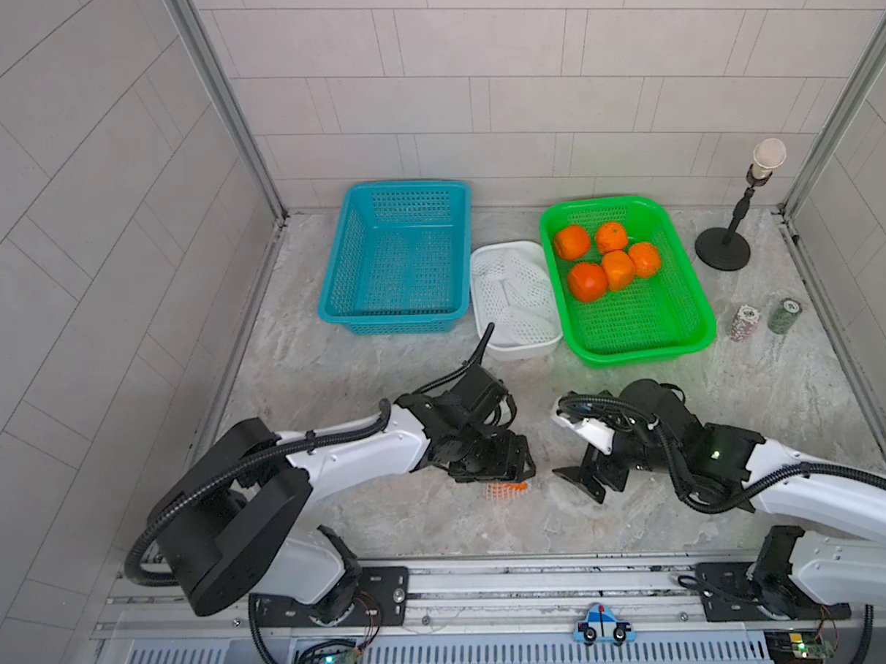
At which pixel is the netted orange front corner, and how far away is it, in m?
(645, 259), 1.057 m
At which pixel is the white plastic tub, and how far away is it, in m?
(512, 281), 1.004 m
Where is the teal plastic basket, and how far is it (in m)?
(399, 261), 1.125 m
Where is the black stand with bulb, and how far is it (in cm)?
(725, 250), 114.0 cm
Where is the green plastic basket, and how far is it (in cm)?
(628, 290), 107.6 cm
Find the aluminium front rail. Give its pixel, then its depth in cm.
(443, 600), 74.7 cm
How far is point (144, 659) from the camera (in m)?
0.691
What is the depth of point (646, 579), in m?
0.765
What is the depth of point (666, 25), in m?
0.941
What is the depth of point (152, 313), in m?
0.840
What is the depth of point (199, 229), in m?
0.959
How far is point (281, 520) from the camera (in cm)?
42.9
